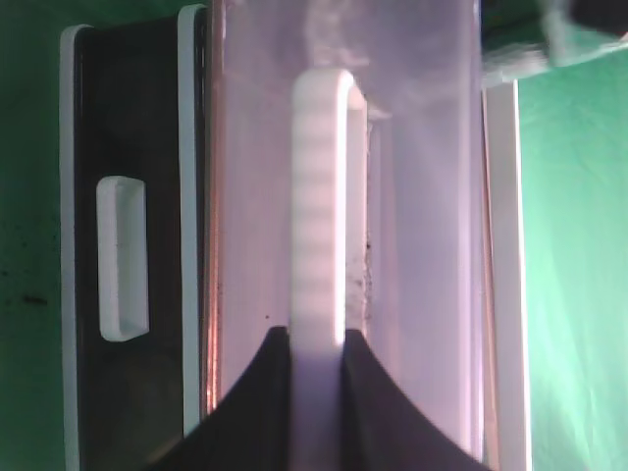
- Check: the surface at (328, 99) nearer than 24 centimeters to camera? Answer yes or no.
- yes
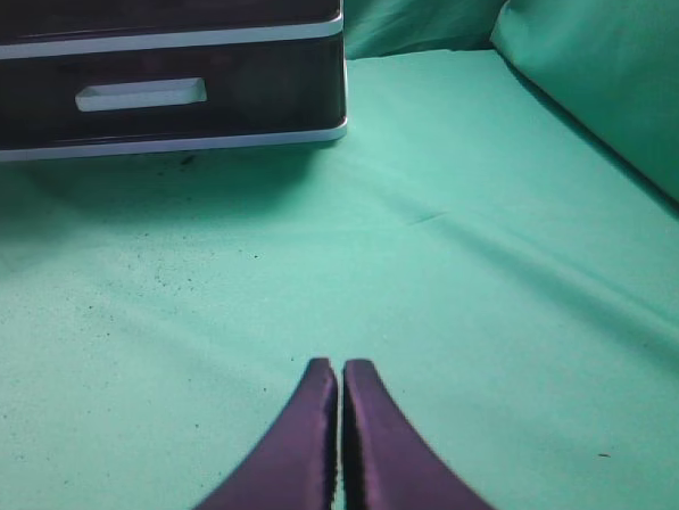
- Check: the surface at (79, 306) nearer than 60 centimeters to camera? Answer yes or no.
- yes
